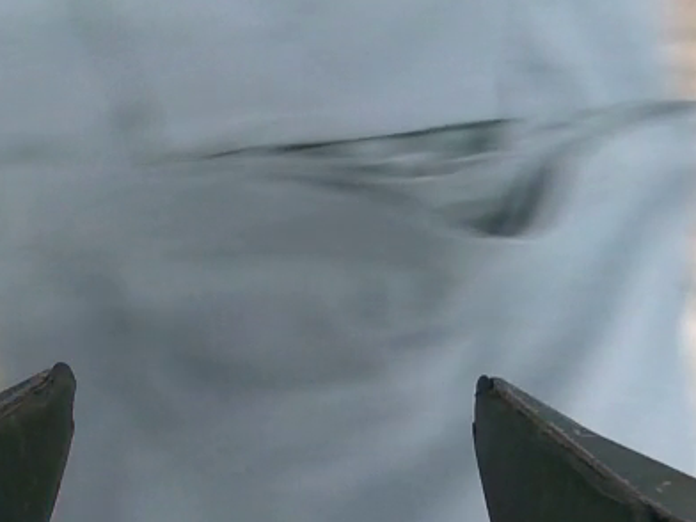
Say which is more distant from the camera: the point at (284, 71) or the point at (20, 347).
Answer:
The point at (284, 71)
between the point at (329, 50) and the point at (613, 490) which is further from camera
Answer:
The point at (329, 50)
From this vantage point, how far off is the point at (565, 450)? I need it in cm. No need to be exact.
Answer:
10 cm
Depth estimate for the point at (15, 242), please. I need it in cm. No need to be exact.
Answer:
19 cm
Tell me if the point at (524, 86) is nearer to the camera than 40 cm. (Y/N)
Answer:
Y
